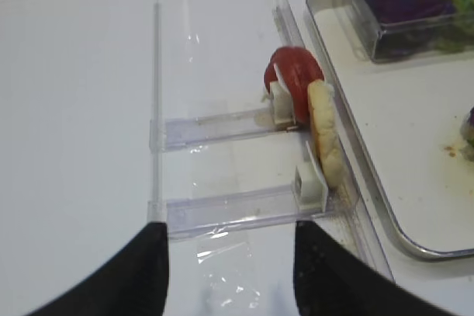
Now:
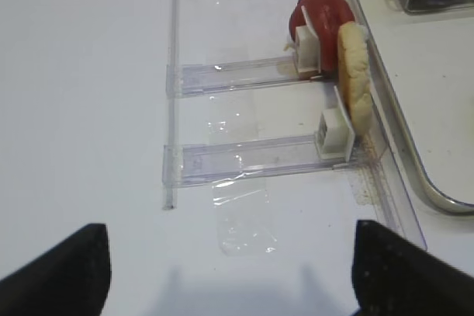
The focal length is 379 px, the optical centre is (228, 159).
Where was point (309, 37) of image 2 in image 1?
[281, 92]
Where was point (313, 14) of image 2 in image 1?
[284, 71]
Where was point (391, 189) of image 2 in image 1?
[367, 237]
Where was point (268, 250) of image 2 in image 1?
[251, 305]
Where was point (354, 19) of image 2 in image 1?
[321, 76]
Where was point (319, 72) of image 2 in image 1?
[294, 123]
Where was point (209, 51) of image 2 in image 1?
[190, 105]
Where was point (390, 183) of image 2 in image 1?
[366, 231]
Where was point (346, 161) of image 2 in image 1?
[322, 211]
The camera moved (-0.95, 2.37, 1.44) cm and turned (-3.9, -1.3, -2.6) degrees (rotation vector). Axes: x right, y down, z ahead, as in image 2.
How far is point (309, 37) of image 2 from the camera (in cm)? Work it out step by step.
Same point in image 1: (281, 92)
Lens distortion: small
Corrected for the turn = (281, 92) rotated by (3.9, 1.3, 2.6) degrees = (294, 67)
Parallax in y = 67 − 37 = 30 px
Pixels from centre = 67 − 159 = -92 px
Depth = (focal length × move down − pixels from centre × move ahead) ÷ parallax = (379 × 2.37 − (-92) × 1.44) ÷ 30 = (898.23 − (-132.48)) ÷ 30 = 1030.71 ÷ 30 = 34.4 cm
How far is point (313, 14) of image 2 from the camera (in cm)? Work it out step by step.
Same point in image 1: (284, 71)
Lens distortion: small
Corrected for the turn = (284, 71) rotated by (3.9, 1.3, 2.6) degrees = (299, 46)
Parallax in y = 46 − 14 = 32 px
Pixels from centre = 46 − 159 = -113 px
Depth = (focal length × move down − pixels from centre × move ahead) ÷ parallax = (379 × 2.37 − (-113) × 1.44) ÷ 32 = (898.23 − (-162.72)) ÷ 32 = 1060.95 ÷ 32 = 33.2 cm
